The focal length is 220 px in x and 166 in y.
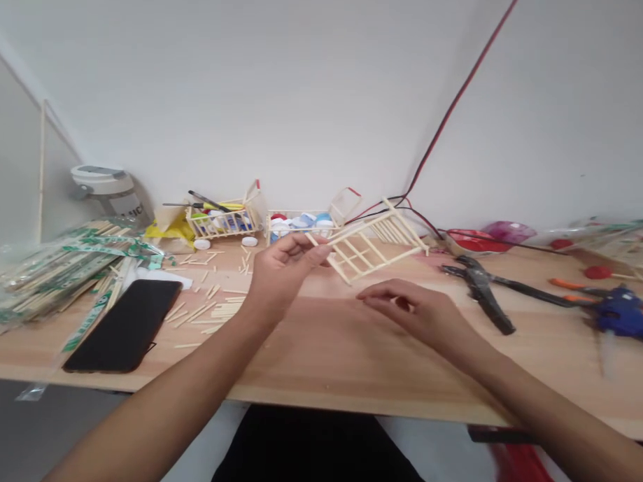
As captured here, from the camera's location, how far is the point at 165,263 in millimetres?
373

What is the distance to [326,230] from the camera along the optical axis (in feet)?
1.293

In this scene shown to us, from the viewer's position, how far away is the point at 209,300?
1.061 feet

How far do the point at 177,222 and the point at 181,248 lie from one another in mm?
80

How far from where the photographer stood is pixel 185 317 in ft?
0.956

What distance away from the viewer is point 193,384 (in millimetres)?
180

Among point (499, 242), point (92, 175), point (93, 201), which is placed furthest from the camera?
point (499, 242)

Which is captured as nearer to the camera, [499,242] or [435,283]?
[435,283]

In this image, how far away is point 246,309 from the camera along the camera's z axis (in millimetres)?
209

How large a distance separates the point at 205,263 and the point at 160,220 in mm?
133

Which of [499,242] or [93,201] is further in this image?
[499,242]

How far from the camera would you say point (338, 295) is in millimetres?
350

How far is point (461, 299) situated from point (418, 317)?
190mm

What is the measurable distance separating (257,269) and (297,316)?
0.136m

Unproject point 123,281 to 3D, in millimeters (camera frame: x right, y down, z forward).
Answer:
(-320, 88, 312)

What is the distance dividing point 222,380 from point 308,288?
19.6cm

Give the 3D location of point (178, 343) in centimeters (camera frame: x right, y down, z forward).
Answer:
(-18.5, 17.7, 25.9)

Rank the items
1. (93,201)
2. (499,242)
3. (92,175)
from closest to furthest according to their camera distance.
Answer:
(92,175) → (93,201) → (499,242)

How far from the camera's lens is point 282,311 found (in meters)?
0.215

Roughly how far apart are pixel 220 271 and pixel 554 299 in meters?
0.558

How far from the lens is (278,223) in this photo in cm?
40.2

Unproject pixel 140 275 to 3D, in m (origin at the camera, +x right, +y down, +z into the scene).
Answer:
(-0.311, 0.078, 0.337)
